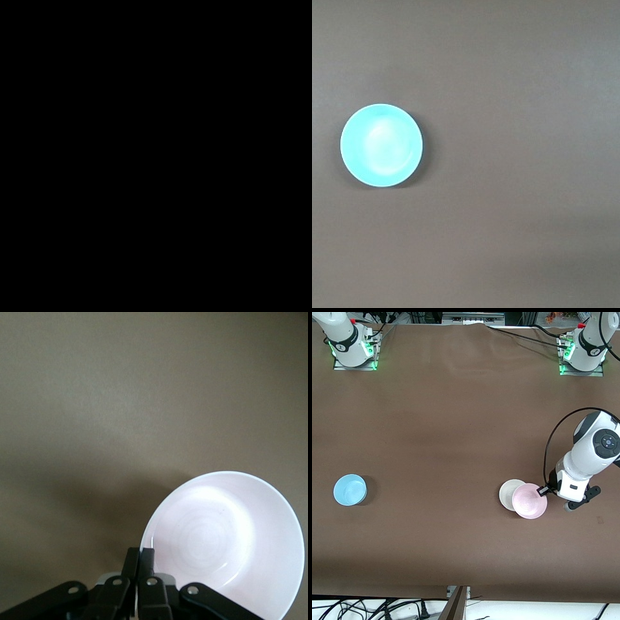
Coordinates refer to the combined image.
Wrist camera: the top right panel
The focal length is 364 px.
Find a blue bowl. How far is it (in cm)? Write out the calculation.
Location: (380, 144)
Endpoints: (340, 145), (423, 145)
Size in pixels = 423 − 340 = 83 px
Actual size ≈ 12.2 cm
Distance = focal length × actual size / size in pixels = 364 × 12.2 / 83 = 53.5 cm
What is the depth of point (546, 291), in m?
0.585
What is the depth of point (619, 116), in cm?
54.7
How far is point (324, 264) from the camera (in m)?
0.596
